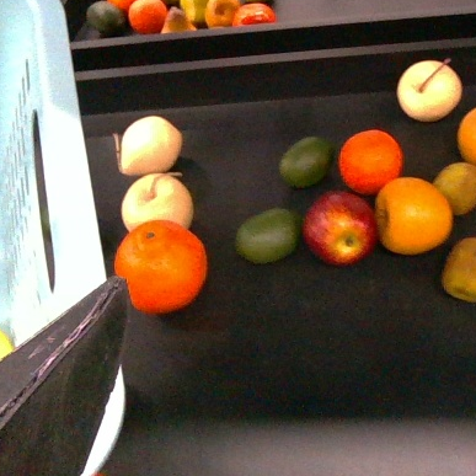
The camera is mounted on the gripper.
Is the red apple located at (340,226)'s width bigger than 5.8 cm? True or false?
True.
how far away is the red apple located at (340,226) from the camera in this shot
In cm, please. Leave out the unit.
53.3
